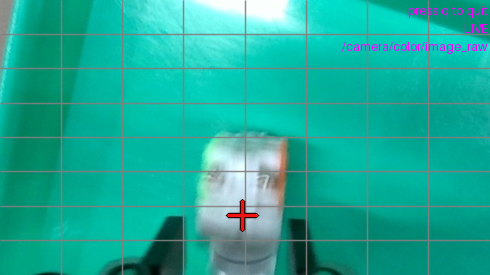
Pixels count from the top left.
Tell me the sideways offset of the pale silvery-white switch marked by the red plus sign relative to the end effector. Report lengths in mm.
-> right 3 mm
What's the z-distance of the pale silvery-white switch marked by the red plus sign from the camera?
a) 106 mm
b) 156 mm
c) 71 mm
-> b)
